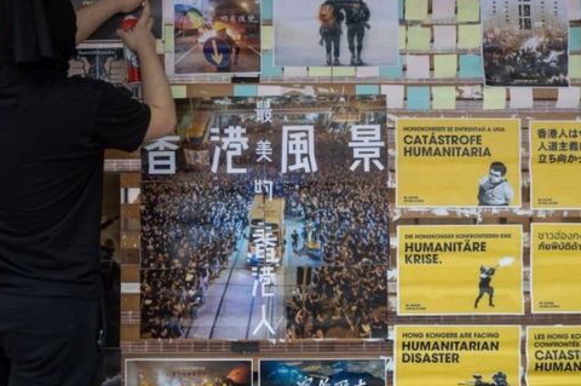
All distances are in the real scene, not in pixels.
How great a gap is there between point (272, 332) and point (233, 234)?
46cm

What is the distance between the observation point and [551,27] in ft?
11.5

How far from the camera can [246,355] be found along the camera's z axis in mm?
3450

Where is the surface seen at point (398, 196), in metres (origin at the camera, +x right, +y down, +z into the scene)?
(0.48, 0.02, 3.46)

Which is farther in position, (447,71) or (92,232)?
(447,71)

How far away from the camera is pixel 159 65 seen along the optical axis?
3.10 metres

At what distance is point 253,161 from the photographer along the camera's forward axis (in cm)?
346

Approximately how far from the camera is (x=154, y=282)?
135 inches

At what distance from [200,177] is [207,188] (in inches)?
2.3

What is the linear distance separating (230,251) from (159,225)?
33cm

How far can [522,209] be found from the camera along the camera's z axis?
137 inches

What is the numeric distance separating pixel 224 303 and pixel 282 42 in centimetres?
118

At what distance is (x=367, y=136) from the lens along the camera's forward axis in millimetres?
3457

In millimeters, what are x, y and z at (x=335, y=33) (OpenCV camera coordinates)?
(201, -707, 3467)

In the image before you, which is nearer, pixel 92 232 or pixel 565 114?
pixel 92 232

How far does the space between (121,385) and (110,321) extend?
0.29 meters

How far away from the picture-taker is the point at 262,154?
3.46 m

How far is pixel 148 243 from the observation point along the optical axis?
11.3 ft

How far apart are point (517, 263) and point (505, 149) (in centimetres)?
51

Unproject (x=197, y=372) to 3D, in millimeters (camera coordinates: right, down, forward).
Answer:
(-408, 789, 3452)

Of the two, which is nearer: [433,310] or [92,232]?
[92,232]
